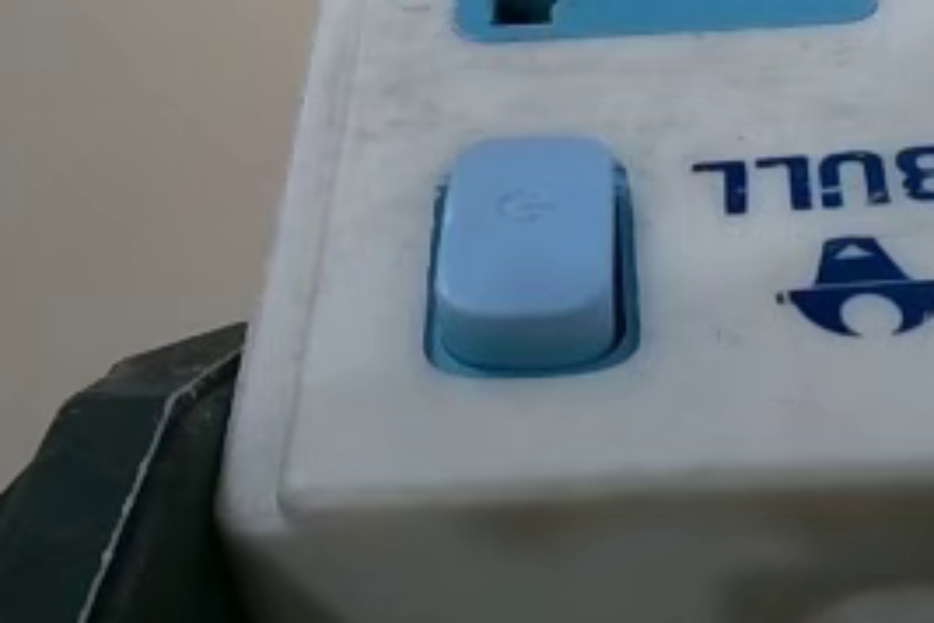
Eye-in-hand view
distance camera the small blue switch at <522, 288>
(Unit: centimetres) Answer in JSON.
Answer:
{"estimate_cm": 7.6}
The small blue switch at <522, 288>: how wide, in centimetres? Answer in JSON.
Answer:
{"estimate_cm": 1.0}
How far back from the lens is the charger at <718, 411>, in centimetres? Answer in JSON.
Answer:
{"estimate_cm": 7.4}
